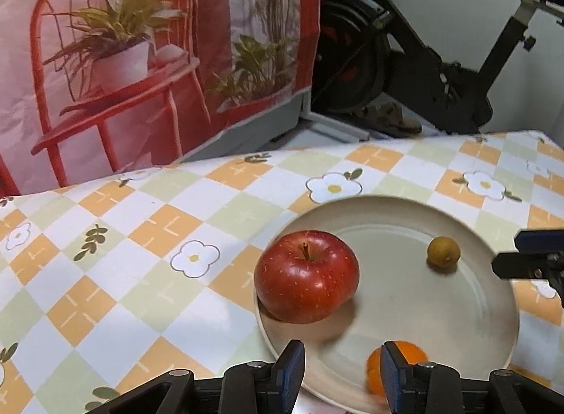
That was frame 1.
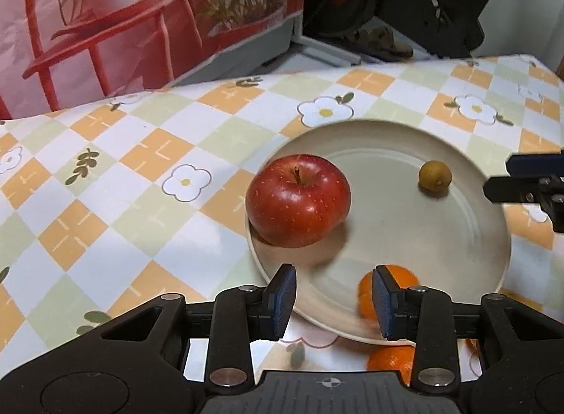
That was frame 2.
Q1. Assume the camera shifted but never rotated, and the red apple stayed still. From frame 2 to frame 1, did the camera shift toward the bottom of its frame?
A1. no

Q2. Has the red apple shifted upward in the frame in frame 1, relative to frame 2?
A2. no

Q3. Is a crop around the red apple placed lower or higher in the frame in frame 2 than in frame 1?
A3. higher

